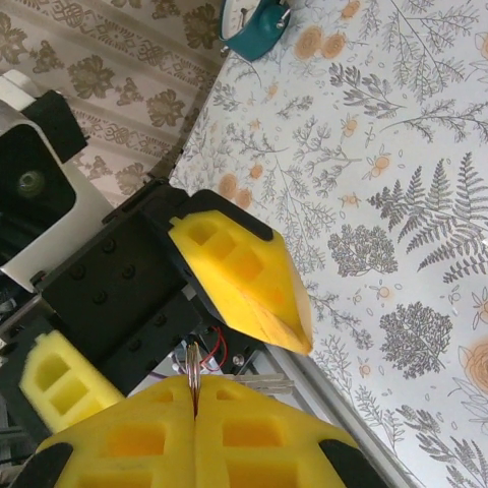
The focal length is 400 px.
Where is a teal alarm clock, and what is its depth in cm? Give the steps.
Location: (251, 24)
Edges: (220, 30), (284, 30)
Size in pixels = 284 - 220 = 64 px
True size ~ 8.4 cm
Distance = focal length * true size / size in pixels = 400 * 8.4 / 64 = 52.5 cm
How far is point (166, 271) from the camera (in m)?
0.179
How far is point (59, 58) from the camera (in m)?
0.577
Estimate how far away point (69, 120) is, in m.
0.131
